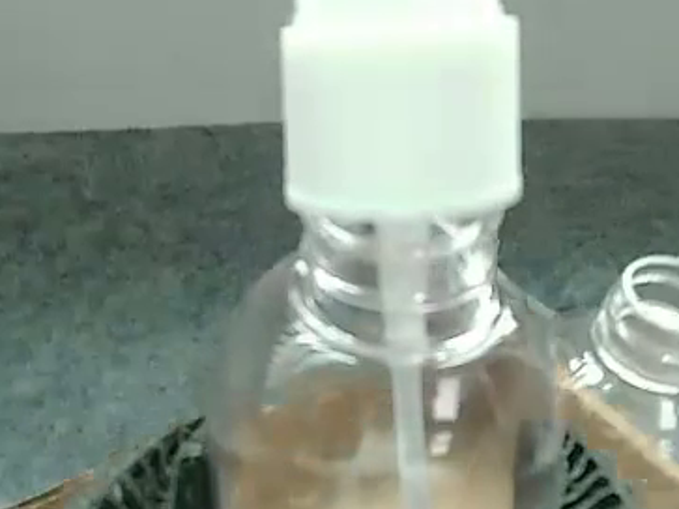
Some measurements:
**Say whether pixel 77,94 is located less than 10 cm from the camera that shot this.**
nope

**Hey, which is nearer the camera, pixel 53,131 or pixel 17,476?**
pixel 17,476

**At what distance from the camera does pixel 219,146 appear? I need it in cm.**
around 34.1 cm

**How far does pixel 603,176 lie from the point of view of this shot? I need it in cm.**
around 35.6 cm

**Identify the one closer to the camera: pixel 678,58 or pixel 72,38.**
pixel 72,38

